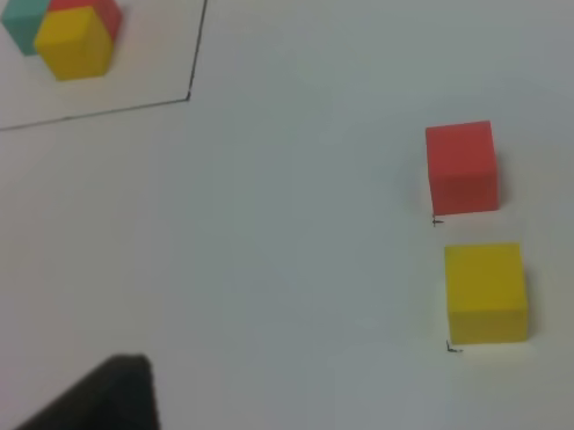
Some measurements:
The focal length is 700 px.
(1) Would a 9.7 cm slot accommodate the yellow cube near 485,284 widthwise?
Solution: Yes
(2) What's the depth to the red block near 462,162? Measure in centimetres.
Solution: Around 41.0 cm.
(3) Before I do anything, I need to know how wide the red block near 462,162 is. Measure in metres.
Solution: 0.039 m
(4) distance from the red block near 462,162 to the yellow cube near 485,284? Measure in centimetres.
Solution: Roughly 8.3 cm in a straight line.
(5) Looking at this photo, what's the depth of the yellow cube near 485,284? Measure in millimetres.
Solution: Around 359 mm.
